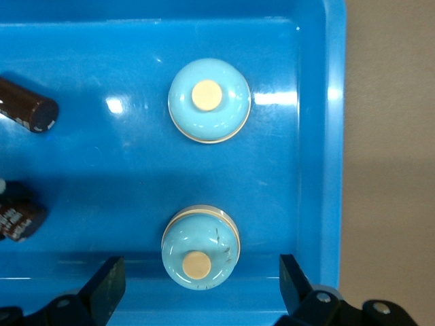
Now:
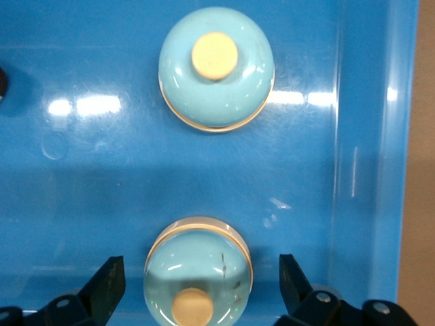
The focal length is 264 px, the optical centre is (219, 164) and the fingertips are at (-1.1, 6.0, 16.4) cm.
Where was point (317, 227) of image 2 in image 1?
[287, 210]
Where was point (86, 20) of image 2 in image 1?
[113, 64]
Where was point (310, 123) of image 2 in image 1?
[279, 134]
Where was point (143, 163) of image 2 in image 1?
[158, 166]
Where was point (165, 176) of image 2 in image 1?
[174, 176]
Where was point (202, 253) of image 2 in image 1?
[202, 229]
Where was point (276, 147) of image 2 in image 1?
[255, 152]
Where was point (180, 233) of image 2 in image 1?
[186, 216]
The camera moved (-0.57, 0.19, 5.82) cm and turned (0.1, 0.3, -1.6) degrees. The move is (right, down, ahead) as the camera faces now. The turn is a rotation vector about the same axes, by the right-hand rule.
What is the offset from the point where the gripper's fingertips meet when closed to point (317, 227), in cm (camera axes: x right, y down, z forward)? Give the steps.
Match in image 1: (287, 210)
Lens distortion: small
Without the rotation = (287, 210) rotated by (-0.1, -0.3, 1.6) degrees = (284, 212)
Parallax in x = 284 − 317 = -33 px
Pixels from centre = 284 − 219 = 65 px
Depth = (focal length × move right − pixels from centre × move ahead) / parallax = (264 × (-0.57) − 65 × 5.82) / (-33) = (-150.48 − 378.3) / (-33) = -528.78 / (-33) = 16.0 cm
Right of the camera = (x − centre x) × depth / focal length = (317 − 219) × 16.0 / 264 = 5.9 cm
Down from the camera = (y − centre y) × depth / focal length = (227 − 164) × 16.0 / 264 = 3.8 cm
From the fingertips = (right, down, depth) − fingertips = (5.9, 3.8, 16.0) − (-1.1, 6.0, 16.4) = (7.0, -2.2, -0.4) cm
Is that point where the fingertips would close? no
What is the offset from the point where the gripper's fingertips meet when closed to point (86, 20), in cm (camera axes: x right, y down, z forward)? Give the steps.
Match in image 1: (113, 64)
Lens distortion: small
Without the rotation = (113, 64) rotated by (-0.1, -0.3, 1.6) degrees = (114, 61)
Parallax in y = 61 − 20 = 41 px
Pixels from centre = 61 − 164 = -103 px
Depth = (focal length × move down − pixels from centre × move ahead) / parallax = (264 × 0.19 − (-103) × 5.82) / 41 = (50.16 − (-599.46)) / 41 = 649.62 / 41 = 15.8 cm
Right of the camera = (x − centre x) × depth / focal length = (86 − 219) × 15.8 / 264 = -8.0 cm
Down from the camera = (y − centre y) × depth / focal length = (20 − 164) × 15.8 / 264 = -8.6 cm
From the fingertips = (right, down, depth) − fingertips = (-8.0, -8.6, 15.8) − (-1.1, 6.0, 16.4) = (-6.9, -14.6, -0.6) cm
Is that point where the fingertips would close? no
